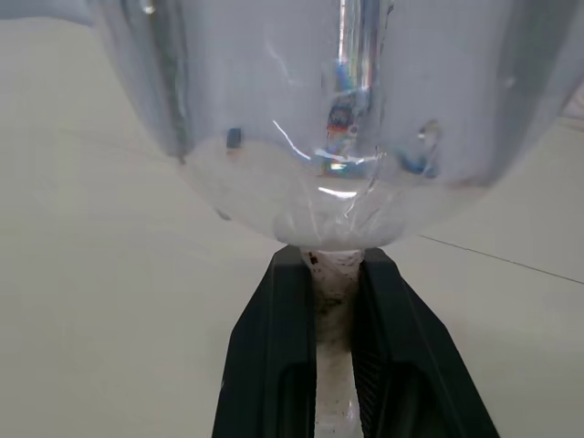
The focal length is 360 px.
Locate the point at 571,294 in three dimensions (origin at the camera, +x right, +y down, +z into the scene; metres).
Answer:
(0.159, 0.042, 0.199)

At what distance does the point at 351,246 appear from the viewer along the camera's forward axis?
0.076m

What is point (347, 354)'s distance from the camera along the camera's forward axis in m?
0.081

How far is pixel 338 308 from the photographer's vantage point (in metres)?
0.077

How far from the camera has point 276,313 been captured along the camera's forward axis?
0.064m

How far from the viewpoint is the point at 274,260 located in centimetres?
7.6

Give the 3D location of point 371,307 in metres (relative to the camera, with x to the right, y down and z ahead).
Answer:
(0.016, 0.016, 0.067)

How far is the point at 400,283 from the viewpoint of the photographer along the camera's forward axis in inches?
2.82

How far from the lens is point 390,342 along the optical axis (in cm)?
6.1

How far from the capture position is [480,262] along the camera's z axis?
21.1 cm

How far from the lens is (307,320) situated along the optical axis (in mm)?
63

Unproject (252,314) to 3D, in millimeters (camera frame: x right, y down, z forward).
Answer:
(-6, 17, 65)
